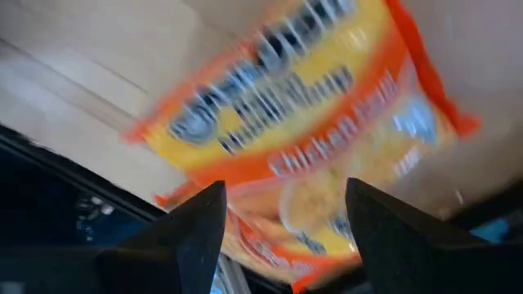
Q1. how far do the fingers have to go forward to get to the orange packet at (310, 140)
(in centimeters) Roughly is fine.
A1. 2 cm or so.

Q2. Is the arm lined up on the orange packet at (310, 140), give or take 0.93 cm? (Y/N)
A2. N

